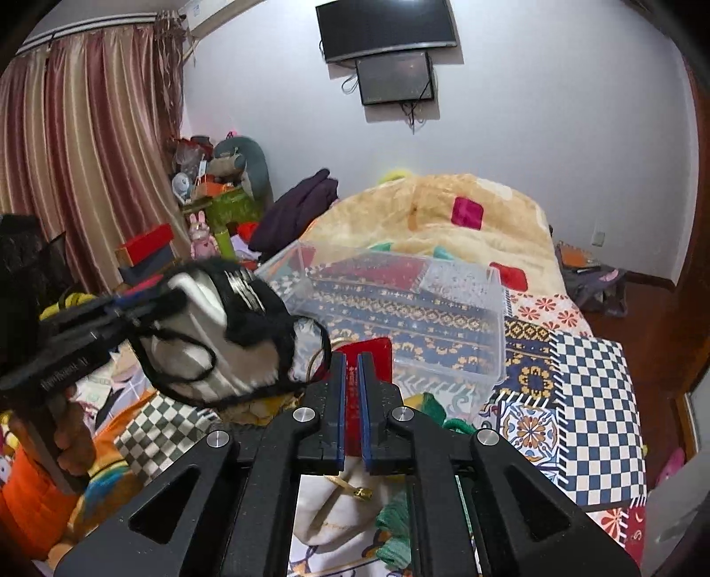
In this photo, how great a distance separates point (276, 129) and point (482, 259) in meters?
1.615

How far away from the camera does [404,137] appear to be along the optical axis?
1.321m

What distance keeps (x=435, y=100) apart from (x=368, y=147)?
488mm

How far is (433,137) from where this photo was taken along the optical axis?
1.261 m

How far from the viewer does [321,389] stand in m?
0.093

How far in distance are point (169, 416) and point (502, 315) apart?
13.11 inches

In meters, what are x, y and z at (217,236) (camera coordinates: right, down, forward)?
(-0.554, -0.246, 1.064)

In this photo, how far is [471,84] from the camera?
0.997 m

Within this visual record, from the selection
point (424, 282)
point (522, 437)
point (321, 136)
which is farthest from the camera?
point (321, 136)

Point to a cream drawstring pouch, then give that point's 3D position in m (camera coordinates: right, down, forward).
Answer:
(329, 511), at (-0.011, 0.133, 0.130)

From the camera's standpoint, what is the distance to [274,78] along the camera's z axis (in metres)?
1.321

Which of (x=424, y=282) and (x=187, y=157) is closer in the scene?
(x=424, y=282)

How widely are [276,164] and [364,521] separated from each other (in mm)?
1950

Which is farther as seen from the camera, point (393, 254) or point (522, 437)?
point (393, 254)

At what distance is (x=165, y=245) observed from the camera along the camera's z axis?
1.073 metres

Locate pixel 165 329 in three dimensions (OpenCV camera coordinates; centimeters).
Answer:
(-11.8, 2.3, 15.0)

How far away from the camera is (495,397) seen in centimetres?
21.6

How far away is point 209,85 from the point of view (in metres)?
1.457

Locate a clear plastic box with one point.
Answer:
(444,319)

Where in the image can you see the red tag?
(375,355)
